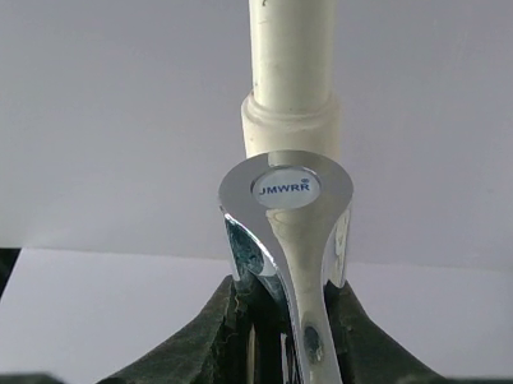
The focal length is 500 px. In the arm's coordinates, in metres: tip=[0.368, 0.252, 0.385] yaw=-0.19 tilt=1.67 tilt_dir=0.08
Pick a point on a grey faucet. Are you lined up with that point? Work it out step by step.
Grey faucet: at (283, 190)
Going straight down, the gripper lands: right of the picture
Gap right in the picture ≈ 0.010 m, after correcting for the viewing angle (in raw pixels, the point is left of the landing spot)
Gap up in the picture ≈ -0.045 m
Picture right, in the arm's axes = (cos(yaw), sin(yaw)) = (cos(-0.19), sin(-0.19)) = (0.982, -0.189)
Picture up, in the arm's axes = (-sin(yaw), cos(yaw)) = (0.189, 0.982)
Move = gap right × picture right + gap up × picture up = 0.010 × (0.982, -0.189) + (-0.045) × (0.189, 0.982) = (0.001, -0.046) m
Goal = tip + move = (0.368, 0.252) + (0.001, -0.046) = (0.369, 0.206) m
Length of the move = √(0.001² + (-0.046)²) = 0.046 m
Lined up (within 0.02 m)? 0.046 ≥ 0.02, so no
